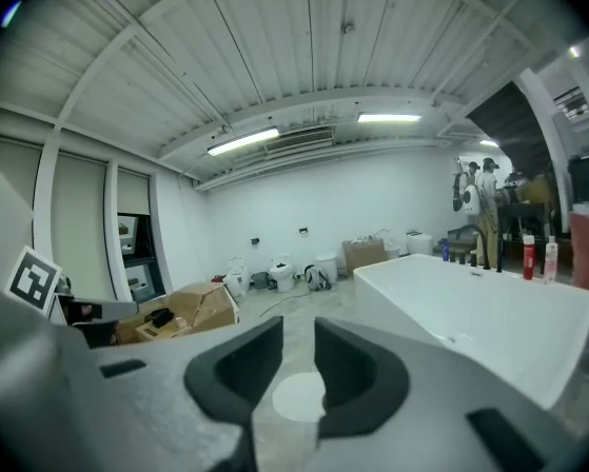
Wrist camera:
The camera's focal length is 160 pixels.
Does point (218, 178) lie farther from the camera than point (210, 198)?

no

Roughly how much farther back than point (266, 129) is point (313, 256)? A rough figure will do.

~5 feet

what is distance of point (154, 203) to the camera
A rough figure will do.

~7 feet

